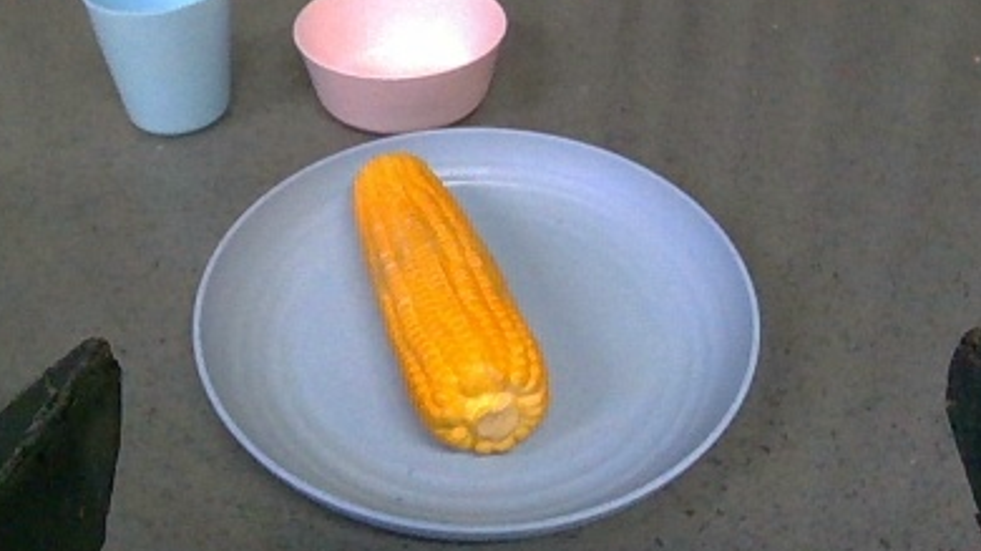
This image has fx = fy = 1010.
Prompt: Quick one: fingertip distance to the corn, in m? Round it. Leave out the unit.
Response: 0.26

